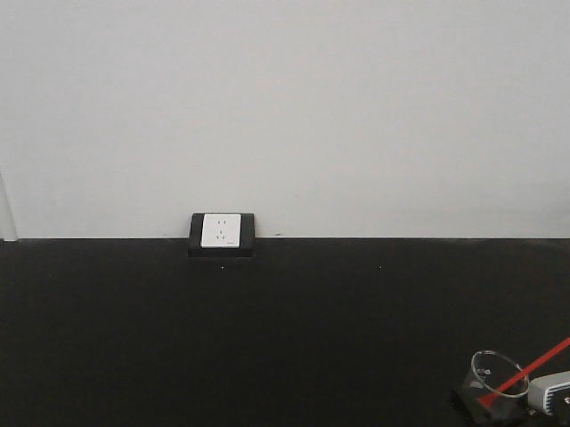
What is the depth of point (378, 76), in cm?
92.1
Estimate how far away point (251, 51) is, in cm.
89.4
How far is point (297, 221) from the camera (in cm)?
105.7
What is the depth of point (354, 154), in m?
0.986
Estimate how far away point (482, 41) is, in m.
0.898
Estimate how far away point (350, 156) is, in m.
0.989
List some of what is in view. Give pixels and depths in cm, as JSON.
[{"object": "black socket housing box", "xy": [247, 249], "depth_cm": 99.0}]
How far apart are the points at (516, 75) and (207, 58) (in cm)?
64.7
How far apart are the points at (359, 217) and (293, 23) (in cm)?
45.8
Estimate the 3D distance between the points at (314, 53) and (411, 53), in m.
0.200
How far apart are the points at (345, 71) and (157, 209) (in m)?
0.532
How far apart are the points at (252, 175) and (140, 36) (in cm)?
36.9
